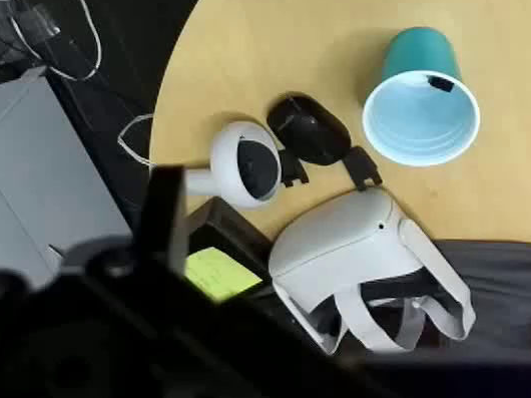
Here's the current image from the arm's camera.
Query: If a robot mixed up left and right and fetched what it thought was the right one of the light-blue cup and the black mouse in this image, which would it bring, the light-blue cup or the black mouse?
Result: the black mouse
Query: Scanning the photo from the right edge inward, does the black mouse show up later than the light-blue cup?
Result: yes
